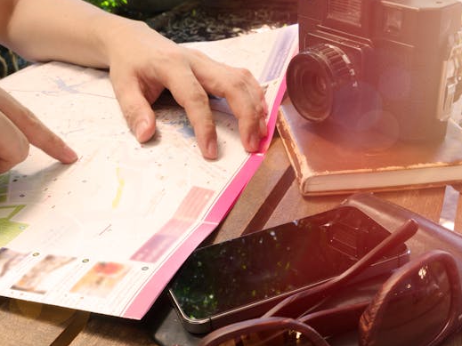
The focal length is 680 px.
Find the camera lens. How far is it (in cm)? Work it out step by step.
Pixel: (320, 82)
Endpoints: (313, 120), (328, 44)
Span in the image = √((328 - 313)² + (120 - 44)²) = 77 px
Physical span ≈ 5.0 cm
Depth = focal length · physical span / span in the image = 680 · 5.0 / 77 = 44.2 cm
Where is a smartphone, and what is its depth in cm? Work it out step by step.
Pixel: (275, 267)
Endpoints: (174, 301), (385, 229)
Span in the image = √((385 - 174)² + (301 - 229)²) = 223 px
Physical span ≈ 10.9 cm
Depth = focal length · physical span / span in the image = 680 · 10.9 / 223 = 33.2 cm
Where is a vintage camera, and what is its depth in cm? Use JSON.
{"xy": [376, 53], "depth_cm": 41.9}
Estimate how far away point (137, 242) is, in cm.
35.9
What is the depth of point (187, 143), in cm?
45.5
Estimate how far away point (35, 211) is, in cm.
39.2
